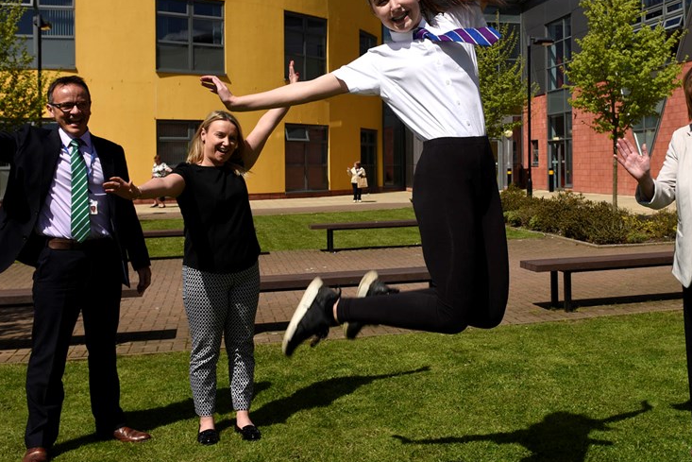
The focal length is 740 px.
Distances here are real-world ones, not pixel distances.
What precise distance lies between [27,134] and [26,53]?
50.9ft

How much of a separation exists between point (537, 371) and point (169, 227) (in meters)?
16.0

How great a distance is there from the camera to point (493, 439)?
168 inches

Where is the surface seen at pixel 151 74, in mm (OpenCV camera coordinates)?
(-7832, -6380, 30598)

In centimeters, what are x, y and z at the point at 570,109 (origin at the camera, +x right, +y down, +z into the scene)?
(1231, -667, 3943)

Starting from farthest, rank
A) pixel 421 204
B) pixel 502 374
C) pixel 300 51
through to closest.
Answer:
pixel 300 51 → pixel 502 374 → pixel 421 204

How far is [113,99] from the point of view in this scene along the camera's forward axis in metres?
30.2

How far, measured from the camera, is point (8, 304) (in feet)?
23.2

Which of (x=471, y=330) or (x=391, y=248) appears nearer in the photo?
(x=471, y=330)

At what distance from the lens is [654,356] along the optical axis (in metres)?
5.99

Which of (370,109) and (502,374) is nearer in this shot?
(502,374)

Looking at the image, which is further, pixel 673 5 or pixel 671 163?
pixel 673 5

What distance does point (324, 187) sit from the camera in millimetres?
35377

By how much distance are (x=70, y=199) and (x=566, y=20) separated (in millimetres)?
39507

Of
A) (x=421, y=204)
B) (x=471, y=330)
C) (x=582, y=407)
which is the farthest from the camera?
(x=471, y=330)

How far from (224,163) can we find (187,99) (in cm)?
2772

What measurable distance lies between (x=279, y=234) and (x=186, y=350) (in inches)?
446

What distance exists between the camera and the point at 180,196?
433 cm

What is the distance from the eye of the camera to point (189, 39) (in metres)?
31.1

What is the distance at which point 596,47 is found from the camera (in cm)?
2100

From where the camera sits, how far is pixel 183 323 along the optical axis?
838 cm

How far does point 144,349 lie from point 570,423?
4216mm

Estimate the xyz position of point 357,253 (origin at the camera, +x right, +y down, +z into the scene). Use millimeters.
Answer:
(241, 441, 14833)
